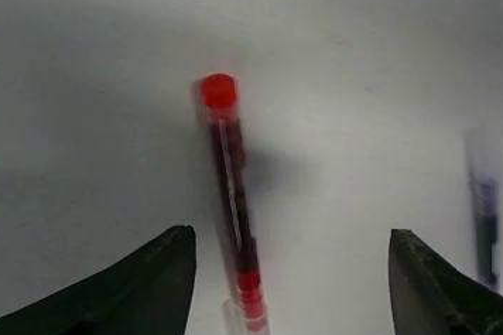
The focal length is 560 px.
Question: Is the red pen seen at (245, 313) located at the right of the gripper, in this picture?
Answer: No.

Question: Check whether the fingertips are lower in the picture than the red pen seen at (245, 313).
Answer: No.

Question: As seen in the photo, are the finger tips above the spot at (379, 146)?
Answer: No.

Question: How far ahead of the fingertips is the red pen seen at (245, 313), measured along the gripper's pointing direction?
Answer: 1.4 cm.

